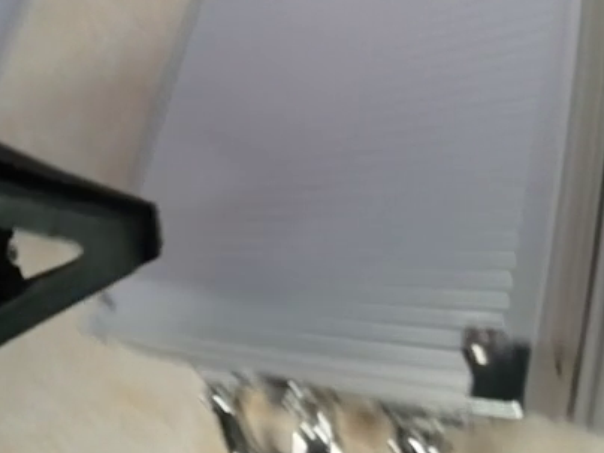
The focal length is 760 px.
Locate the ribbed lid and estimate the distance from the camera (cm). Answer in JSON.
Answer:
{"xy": [374, 135], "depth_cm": 21.8}

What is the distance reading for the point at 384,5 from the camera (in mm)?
235

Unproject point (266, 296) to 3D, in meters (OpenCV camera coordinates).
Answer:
(-0.010, 0.021, 0.227)

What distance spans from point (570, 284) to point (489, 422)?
0.262 ft

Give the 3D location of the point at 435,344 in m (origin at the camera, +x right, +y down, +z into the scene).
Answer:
(0.031, 0.028, 0.177)

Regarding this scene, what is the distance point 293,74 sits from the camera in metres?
0.259

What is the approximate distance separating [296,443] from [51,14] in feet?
1.899

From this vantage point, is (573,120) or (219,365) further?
(219,365)

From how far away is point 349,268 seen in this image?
206 millimetres

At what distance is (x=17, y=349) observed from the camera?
19.63 inches

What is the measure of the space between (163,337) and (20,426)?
252 millimetres

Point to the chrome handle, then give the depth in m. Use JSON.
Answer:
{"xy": [331, 447], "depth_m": 0.246}

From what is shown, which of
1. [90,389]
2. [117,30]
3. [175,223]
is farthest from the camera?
[117,30]

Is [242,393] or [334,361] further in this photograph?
[242,393]

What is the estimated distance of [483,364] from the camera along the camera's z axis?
166 millimetres

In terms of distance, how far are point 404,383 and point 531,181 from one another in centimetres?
5.7

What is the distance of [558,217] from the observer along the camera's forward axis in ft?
0.546

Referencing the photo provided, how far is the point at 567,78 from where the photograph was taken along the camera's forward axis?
17.6cm

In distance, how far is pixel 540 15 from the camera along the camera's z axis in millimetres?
188
